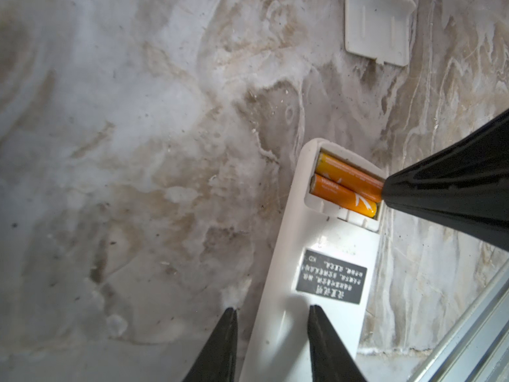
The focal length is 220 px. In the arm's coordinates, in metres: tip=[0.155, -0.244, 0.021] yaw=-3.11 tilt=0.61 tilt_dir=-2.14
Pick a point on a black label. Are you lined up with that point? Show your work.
Black label: at (332, 276)
Where the gripper would land if lowered vertically: (269, 323)
Offset right in the image ≈ 0.030 m
Offset up in the image ≈ 0.016 m
Image right, in the arm's axes = (cos(yaw), sin(yaw)) = (cos(-3.11), sin(-3.11)) = (-1.000, -0.032)
Image up, in the arm's axes = (-sin(yaw), cos(yaw)) = (0.032, -1.000)
Move = offset right × image right + offset up × image up = 0.030 × (-1.000, -0.032) + 0.016 × (0.032, -1.000) = (-0.029, -0.017) m
Goal = tip + move = (0.155, -0.244) + (-0.029, -0.017) = (0.126, -0.261) m
Distance to move = √((-0.029)² + (-0.017)²) = 0.034 m
Lined up (within 0.02 m)? 0.034 ≥ 0.02, so no
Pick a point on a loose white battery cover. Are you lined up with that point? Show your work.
Loose white battery cover: at (378, 26)
Where the gripper would land if lowered vertically: (269, 323)
Offset right in the image ≈ 0.075 m
Offset up in the image ≈ 0.148 m
Image right, in the arm's axes = (cos(yaw), sin(yaw)) = (cos(-3.11), sin(-3.11)) = (-1.000, -0.032)
Image up, in the arm's axes = (-sin(yaw), cos(yaw)) = (0.032, -1.000)
Move = offset right × image right + offset up × image up = 0.075 × (-1.000, -0.032) + 0.148 × (0.032, -1.000) = (-0.070, -0.150) m
Goal = tip + move = (0.155, -0.244) + (-0.070, -0.150) = (0.085, -0.394) m
Distance to move = √((-0.070)² + (-0.150)²) = 0.166 m
Lined up (within 0.02 m)? 0.166 ≥ 0.02, so no
